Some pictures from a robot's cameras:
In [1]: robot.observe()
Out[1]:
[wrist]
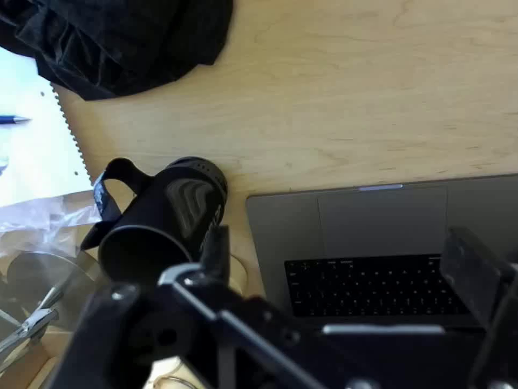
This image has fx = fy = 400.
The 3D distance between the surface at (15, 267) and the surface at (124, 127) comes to fourteen inches.
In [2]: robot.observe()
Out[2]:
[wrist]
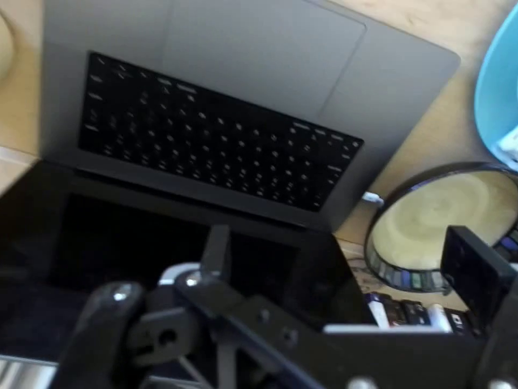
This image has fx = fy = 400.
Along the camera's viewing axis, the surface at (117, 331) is four inches out.
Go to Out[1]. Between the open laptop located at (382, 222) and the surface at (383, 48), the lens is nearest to the surface at (383, 48).
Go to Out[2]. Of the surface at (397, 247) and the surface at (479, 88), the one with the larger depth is the surface at (397, 247).
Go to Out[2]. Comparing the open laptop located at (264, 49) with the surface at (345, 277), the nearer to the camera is the open laptop located at (264, 49).
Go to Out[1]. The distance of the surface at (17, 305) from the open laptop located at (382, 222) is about twenty-six inches.
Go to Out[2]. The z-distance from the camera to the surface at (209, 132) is sixteen inches.
